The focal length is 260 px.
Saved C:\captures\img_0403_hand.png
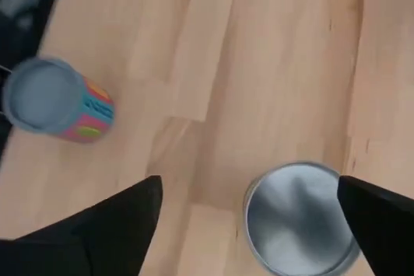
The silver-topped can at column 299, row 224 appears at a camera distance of 144 mm.
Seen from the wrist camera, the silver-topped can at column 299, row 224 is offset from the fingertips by 28 mm to the right.
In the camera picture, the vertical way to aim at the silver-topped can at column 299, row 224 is down.
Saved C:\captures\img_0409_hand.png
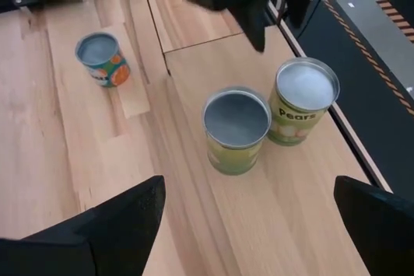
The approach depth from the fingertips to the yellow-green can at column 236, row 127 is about 142 mm.
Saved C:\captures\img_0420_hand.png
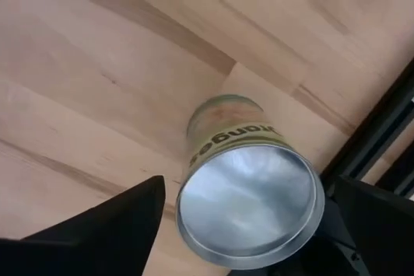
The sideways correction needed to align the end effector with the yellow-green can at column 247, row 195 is 2 mm to the left.
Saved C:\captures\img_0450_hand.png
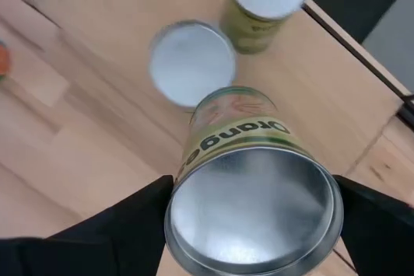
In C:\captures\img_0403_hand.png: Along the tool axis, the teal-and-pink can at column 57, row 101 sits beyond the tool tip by 109 mm.
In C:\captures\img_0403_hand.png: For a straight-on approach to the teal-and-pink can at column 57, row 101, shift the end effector 153 mm to the left and 15 mm up.
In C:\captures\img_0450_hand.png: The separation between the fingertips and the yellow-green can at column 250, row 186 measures 11 mm.
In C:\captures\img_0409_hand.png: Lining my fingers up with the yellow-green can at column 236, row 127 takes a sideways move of 5 mm to the left.
